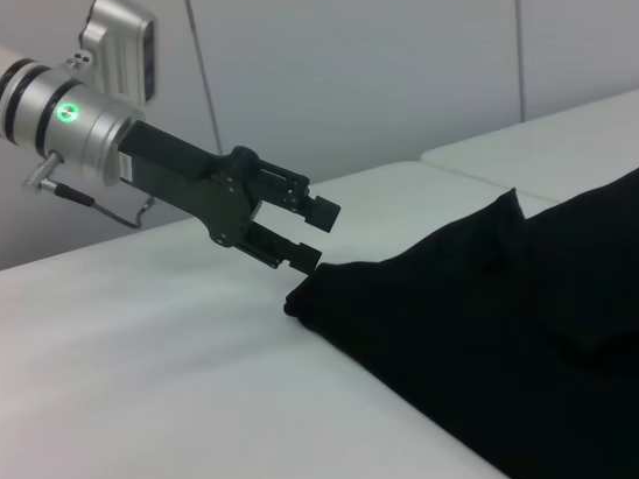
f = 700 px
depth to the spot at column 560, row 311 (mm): 443
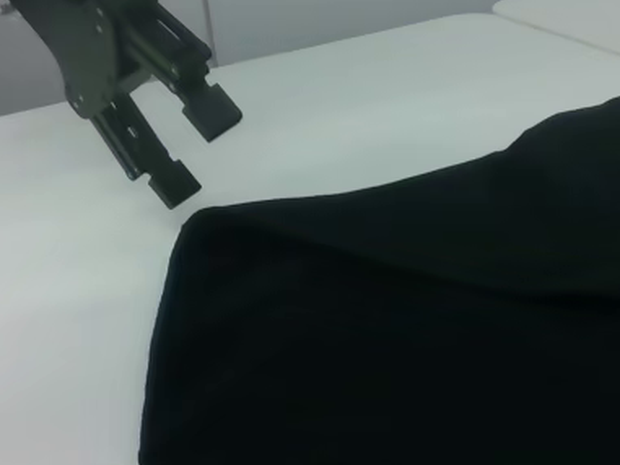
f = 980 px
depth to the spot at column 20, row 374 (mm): 392
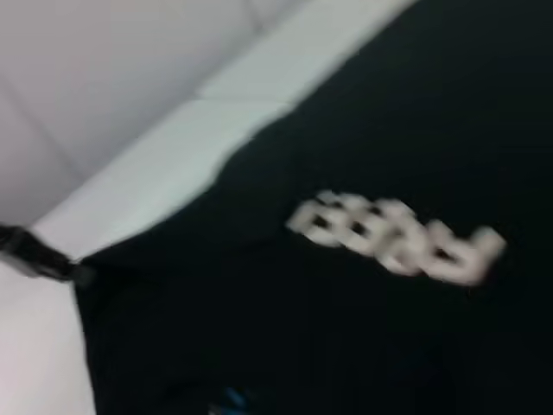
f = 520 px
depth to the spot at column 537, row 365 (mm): 260
